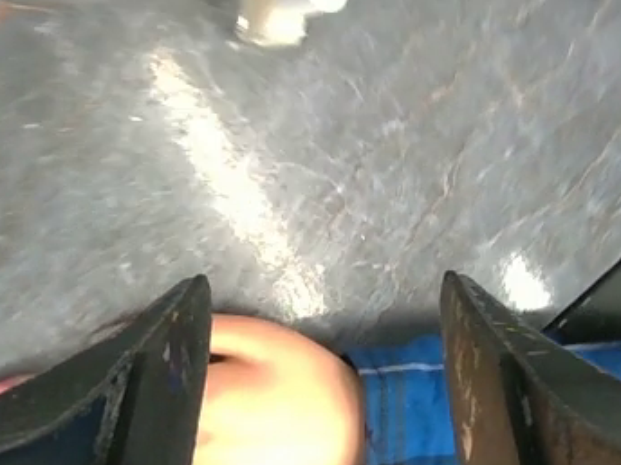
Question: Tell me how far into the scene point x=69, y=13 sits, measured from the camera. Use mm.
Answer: Around 282 mm.

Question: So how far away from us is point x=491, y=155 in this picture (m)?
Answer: It's roughly 0.391 m from the lens.

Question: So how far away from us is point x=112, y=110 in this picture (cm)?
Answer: Somewhere near 29.7 cm.

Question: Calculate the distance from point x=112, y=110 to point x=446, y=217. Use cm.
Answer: Looks like 18.5 cm.

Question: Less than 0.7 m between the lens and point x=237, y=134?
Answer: Yep

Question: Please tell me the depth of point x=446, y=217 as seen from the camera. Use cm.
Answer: The depth is 38.5 cm.

